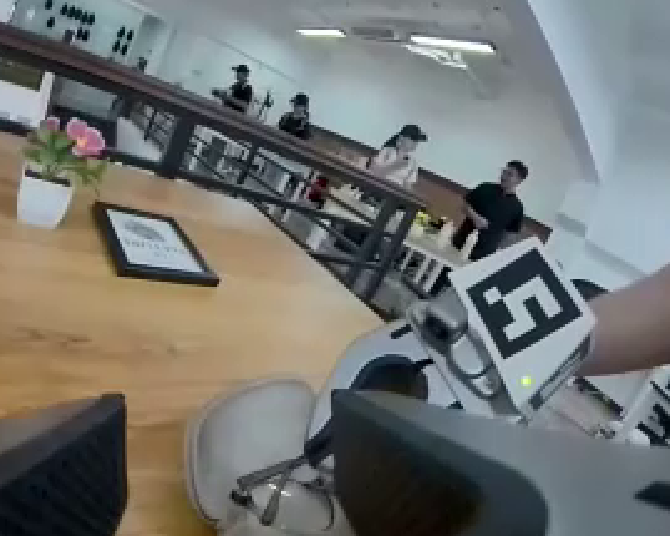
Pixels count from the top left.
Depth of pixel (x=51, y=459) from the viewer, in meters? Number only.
0.057

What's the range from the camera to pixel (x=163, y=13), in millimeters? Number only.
4513

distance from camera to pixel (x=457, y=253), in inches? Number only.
109.0

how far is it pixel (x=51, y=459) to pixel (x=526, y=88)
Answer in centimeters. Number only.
557.9

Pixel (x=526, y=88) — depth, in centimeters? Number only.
447.5

